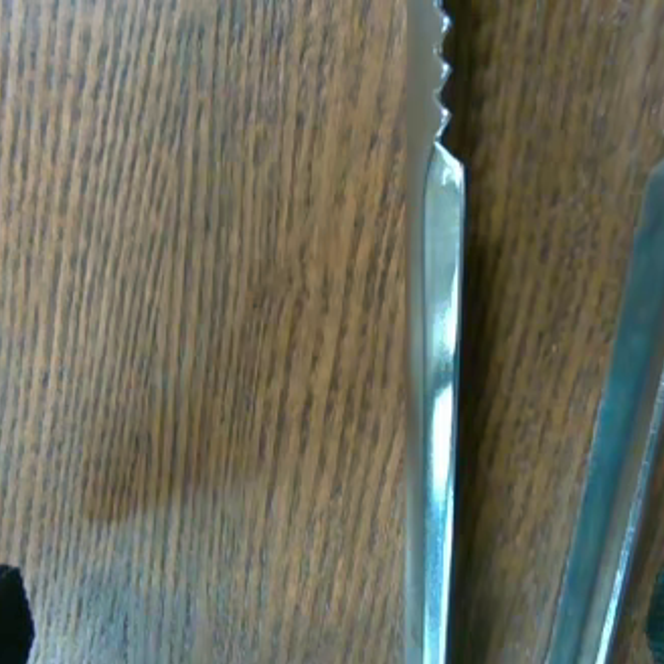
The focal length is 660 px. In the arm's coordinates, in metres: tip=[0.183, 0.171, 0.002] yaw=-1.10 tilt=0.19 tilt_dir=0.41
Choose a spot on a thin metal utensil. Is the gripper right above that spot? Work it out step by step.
Thin metal utensil: at (434, 171)
Where the gripper would land: (336, 545)
Error right in the picture ≈ 0.013 m
Error up in the picture ≈ 0.059 m
Picture right, in the arm's axes = (cos(yaw), sin(yaw)) = (cos(-1.10), sin(-1.10)) = (0.454, -0.891)
Picture up, in the arm's axes = (-sin(yaw), cos(yaw)) = (0.891, 0.454)
Move = error right * picture right + error up * picture up = 0.013 * (0.454, -0.891) + 0.059 * (0.891, 0.454) = (0.058, 0.015) m
New position = tip + move = (0.183, 0.171) + (0.058, 0.015) = (0.241, 0.186) m
Length of the move = sqrt(0.058^2 + 0.015^2) = 0.060 m
Lined up (within 0.02 m)? 0.060 >= 0.02, so no
